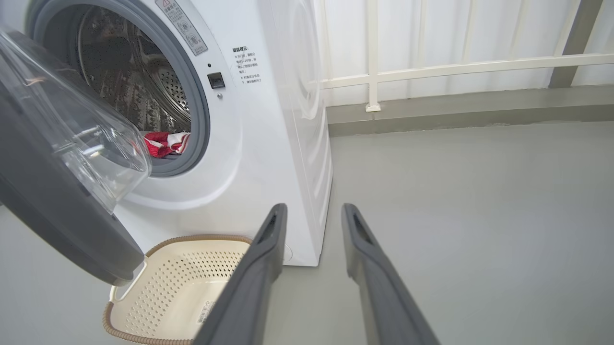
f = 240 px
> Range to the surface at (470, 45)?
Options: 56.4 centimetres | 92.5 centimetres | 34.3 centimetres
92.5 centimetres
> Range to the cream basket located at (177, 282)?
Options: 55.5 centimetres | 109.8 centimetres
55.5 centimetres
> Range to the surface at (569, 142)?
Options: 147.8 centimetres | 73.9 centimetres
73.9 centimetres
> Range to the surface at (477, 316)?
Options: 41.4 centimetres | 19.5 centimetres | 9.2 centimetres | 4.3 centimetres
41.4 centimetres
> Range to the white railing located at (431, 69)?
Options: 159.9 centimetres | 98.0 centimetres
98.0 centimetres
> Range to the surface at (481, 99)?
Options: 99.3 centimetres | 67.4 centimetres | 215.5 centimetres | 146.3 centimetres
99.3 centimetres
